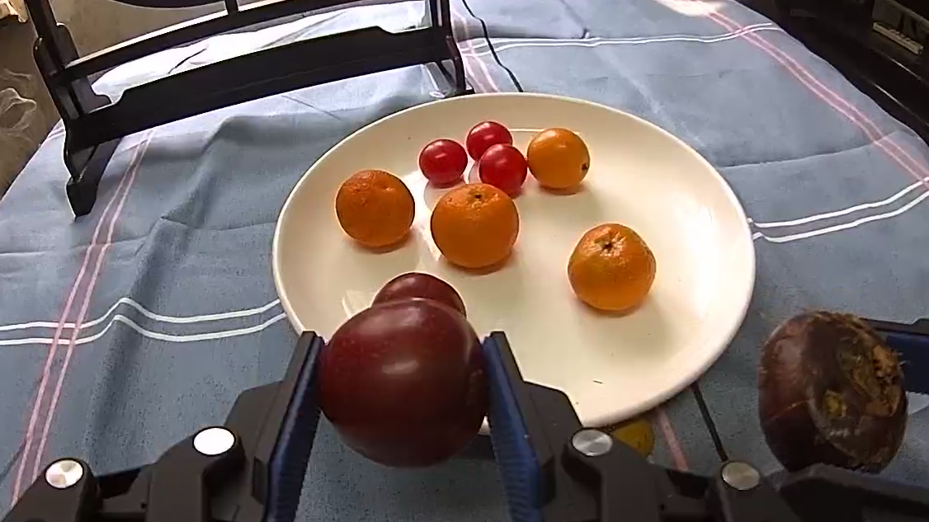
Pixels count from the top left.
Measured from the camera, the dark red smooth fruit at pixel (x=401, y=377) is 4 inches away.
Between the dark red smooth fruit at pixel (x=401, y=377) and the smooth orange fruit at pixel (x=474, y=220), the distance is 6 inches.
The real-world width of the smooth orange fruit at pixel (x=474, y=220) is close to 2 inches.
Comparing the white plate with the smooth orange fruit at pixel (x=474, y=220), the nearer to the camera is the white plate.
